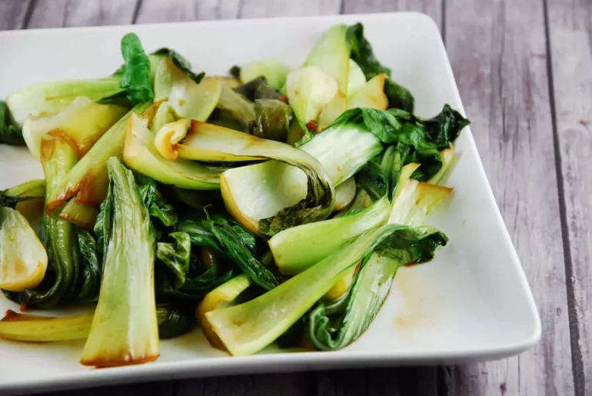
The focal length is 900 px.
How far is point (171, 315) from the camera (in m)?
0.375
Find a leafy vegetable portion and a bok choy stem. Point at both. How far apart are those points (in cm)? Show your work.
Leafy vegetable portion: pixel (311, 287), depth ≈ 37.0 cm
Bok choy stem: pixel (124, 280), depth ≈ 36.4 cm
Gap in the image plane ≈ 7.6 cm
Depth gap = 37.0 − 36.4 = 0.6 cm
Distance = √(gap in the image plane² + depth gap²) = √(7.6² + 0.6²) = 7.6 cm
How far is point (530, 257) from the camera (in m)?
0.460
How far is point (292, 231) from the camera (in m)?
0.381
